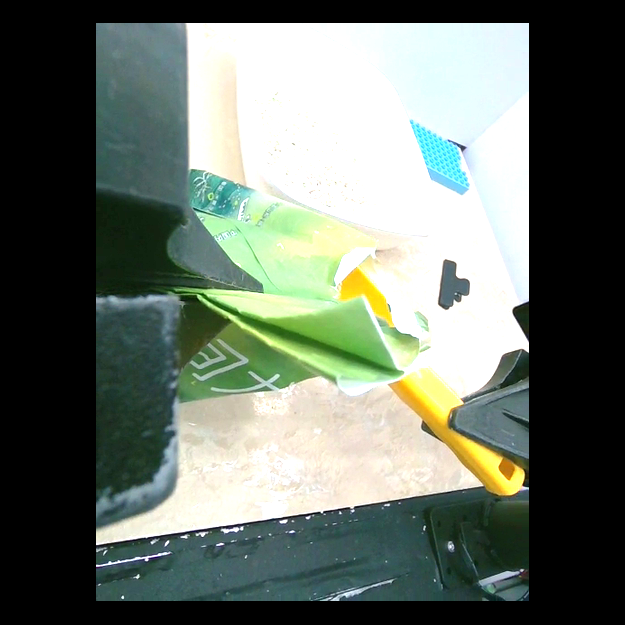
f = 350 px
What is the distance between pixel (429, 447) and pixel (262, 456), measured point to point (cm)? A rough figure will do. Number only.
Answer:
21
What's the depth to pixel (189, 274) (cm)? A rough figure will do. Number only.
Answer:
8
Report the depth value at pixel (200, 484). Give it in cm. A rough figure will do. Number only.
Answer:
28
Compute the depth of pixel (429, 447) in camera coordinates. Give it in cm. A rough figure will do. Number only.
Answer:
41
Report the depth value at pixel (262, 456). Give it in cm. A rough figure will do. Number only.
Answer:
31
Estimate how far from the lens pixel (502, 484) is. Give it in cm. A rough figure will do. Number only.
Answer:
21
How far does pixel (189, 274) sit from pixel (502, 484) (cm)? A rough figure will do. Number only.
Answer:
22
